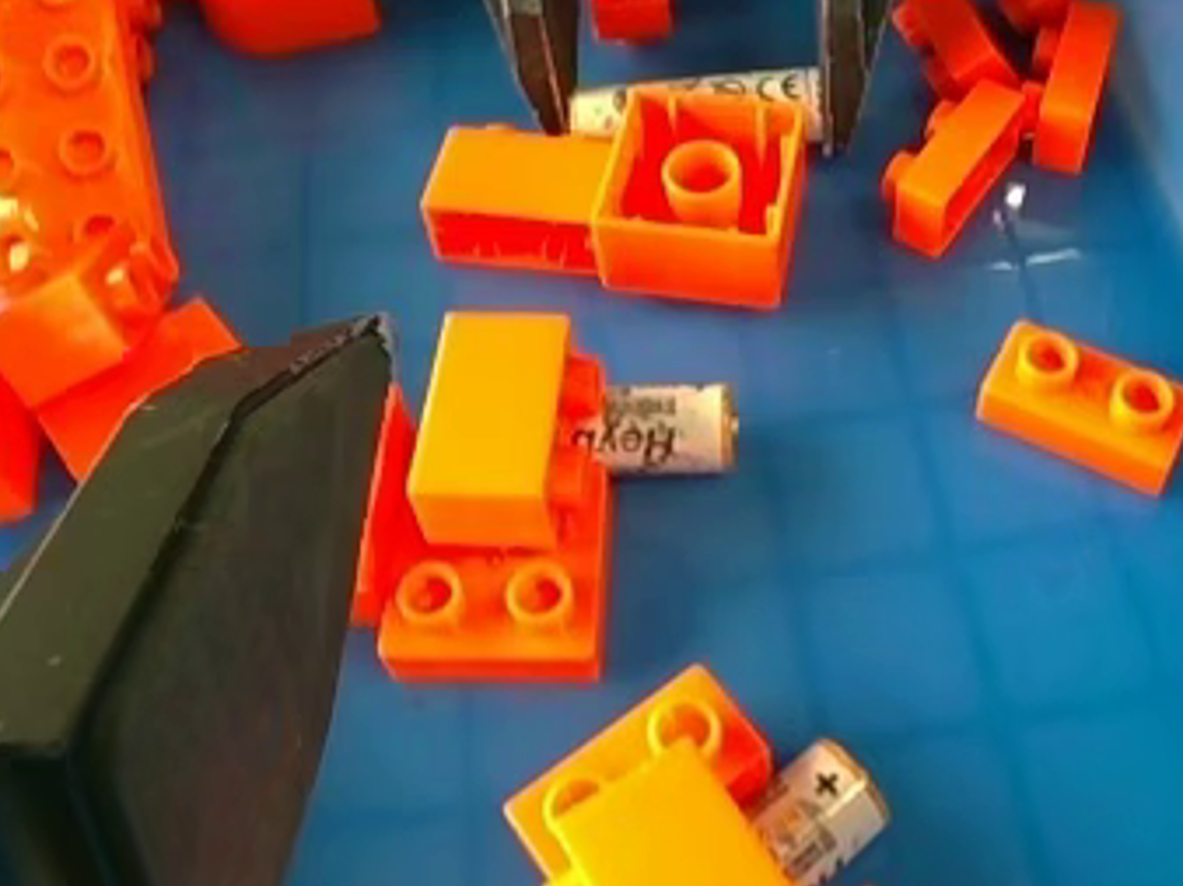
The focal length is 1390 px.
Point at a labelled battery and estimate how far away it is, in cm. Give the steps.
Pixel: (656, 428)
Endpoints: (656, 386), (656, 474)
Size in pixels = 474 − 386 = 88 px
Physical size ≈ 1.3 cm
Distance from the camera = focal length × physical size / size in pixels = 1390 × 1.3 / 88 = 20.5 cm
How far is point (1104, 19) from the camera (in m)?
0.255
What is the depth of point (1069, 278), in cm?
23.9
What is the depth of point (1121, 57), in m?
0.258
